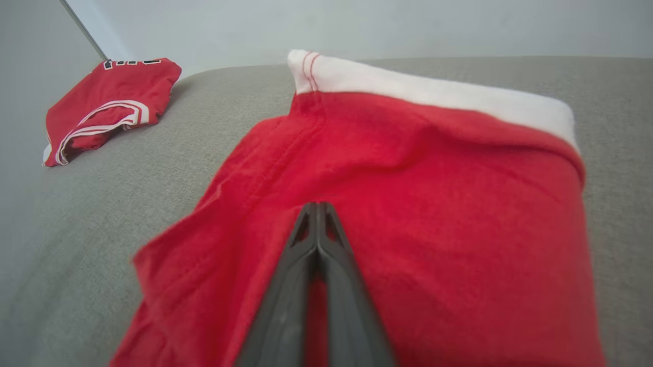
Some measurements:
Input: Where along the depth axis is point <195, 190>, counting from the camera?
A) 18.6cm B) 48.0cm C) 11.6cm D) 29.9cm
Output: A
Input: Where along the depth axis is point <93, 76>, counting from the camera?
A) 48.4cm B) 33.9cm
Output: B
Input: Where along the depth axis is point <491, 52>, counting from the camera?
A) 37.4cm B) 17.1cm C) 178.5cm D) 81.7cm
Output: A
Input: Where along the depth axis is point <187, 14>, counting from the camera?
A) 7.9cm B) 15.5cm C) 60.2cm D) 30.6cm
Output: C
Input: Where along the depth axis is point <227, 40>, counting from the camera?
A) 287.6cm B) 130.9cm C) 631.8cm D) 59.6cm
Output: D
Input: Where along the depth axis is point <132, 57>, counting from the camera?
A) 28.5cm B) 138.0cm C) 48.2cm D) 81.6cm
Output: D
